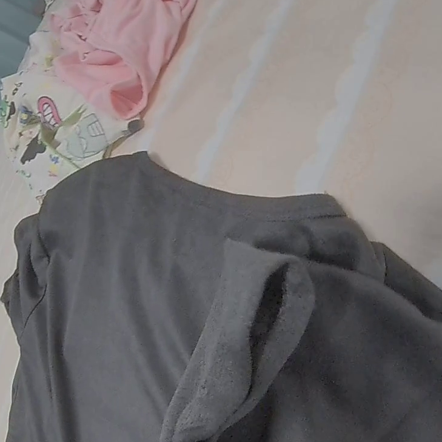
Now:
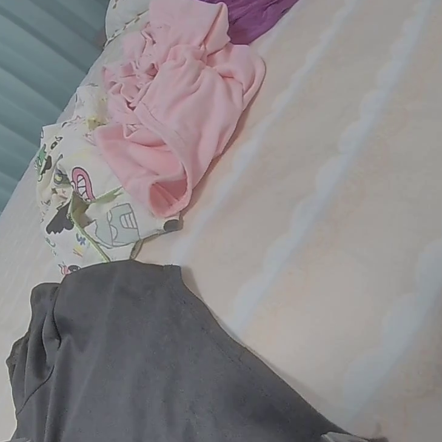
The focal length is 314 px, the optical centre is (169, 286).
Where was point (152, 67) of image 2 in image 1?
[97, 2]
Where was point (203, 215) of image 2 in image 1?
[160, 110]
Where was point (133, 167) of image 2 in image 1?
[93, 82]
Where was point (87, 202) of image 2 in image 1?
[54, 127]
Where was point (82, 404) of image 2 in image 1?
[78, 298]
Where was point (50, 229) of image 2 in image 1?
[24, 160]
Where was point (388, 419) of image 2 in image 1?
[336, 194]
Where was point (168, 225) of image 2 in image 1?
[132, 126]
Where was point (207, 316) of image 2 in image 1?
[175, 179]
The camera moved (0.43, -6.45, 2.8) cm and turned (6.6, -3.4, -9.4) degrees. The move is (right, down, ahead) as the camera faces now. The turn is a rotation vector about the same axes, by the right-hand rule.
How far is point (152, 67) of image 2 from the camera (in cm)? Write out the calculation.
Match in image 1: (97, 2)
Lens distortion: too large to triangulate
Depth by eye ≈ 27.3 cm
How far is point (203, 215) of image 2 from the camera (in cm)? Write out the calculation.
Match in image 1: (160, 110)
Lens distortion: too large to triangulate
Depth by eye ≈ 23.3 cm
